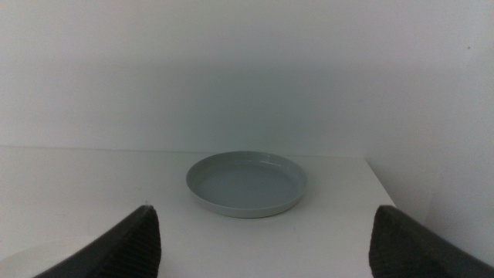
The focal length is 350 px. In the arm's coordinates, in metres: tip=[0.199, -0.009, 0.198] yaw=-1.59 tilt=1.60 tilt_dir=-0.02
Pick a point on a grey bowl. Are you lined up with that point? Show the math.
Grey bowl: pixel (246, 183)
Where the gripper would land if lowered vertically: below the image
Error right in the image ~ -0.003 m
Error up in the image ~ 0.402 m
Image right, in the arm's axes = (cos(yaw), sin(yaw)) = (cos(-1.59), sin(-1.59)) = (-0.019, -1.000)
Image up, in the arm's axes = (-sin(yaw), cos(yaw)) = (1.000, -0.019)
Move = error right * image right + error up * image up = -0.003 * (-0.019, -1.000) + 0.402 * (1.000, -0.019) = (0.402, -0.005) m
Target = tip + move = (0.199, -0.009) + (0.402, -0.005) = (0.601, -0.014) m
Length of the move = sqrt(0.402**2 + (-0.005)**2) = 0.402 m
Lined up (within 0.02 m)? 0.402 >= 0.02, so no
